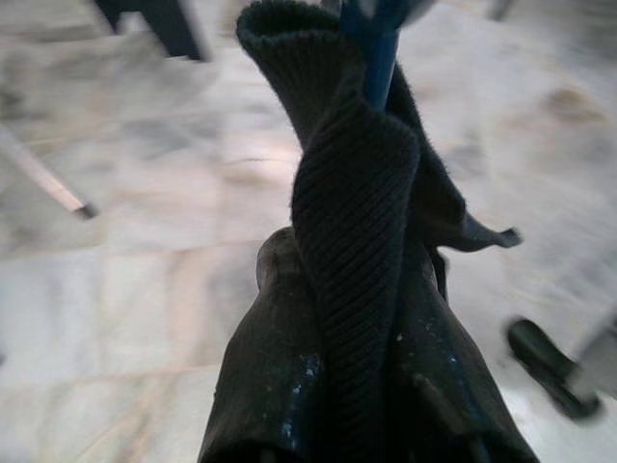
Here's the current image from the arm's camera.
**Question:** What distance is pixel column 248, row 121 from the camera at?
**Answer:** Approximately 91.8 cm.

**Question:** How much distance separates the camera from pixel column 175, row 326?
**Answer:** Approximately 76.7 cm.

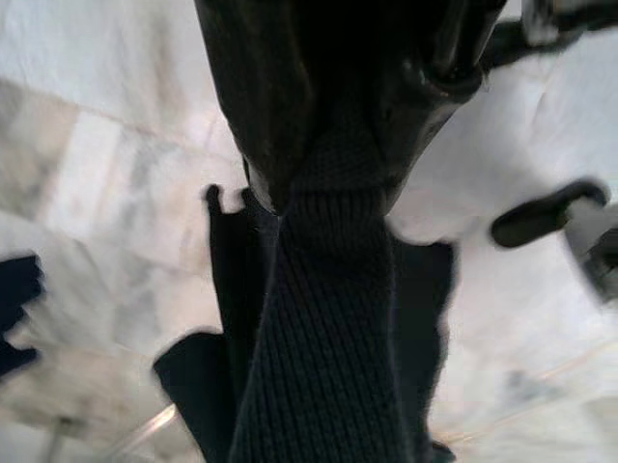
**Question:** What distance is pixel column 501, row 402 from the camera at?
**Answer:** Approximately 73.2 cm.

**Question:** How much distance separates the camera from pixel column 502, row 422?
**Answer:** Approximately 73.2 cm.

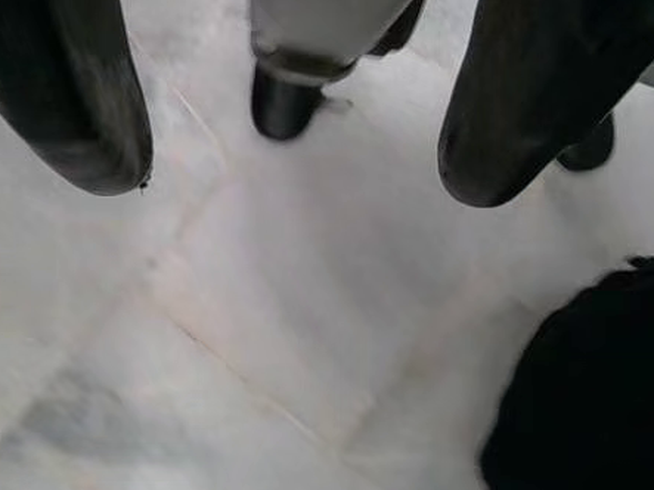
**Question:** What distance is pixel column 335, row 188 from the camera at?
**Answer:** Approximately 60.0 cm.

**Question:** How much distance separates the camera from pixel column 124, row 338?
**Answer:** Approximately 59.1 cm.

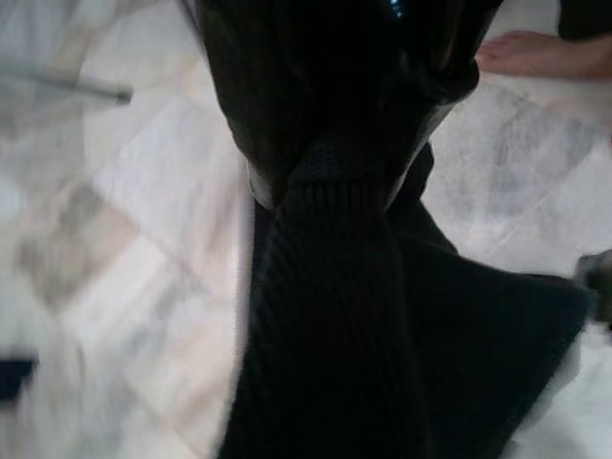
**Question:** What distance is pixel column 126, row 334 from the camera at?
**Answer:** Approximately 80.5 cm.

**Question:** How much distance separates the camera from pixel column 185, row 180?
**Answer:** Approximately 81.4 cm.

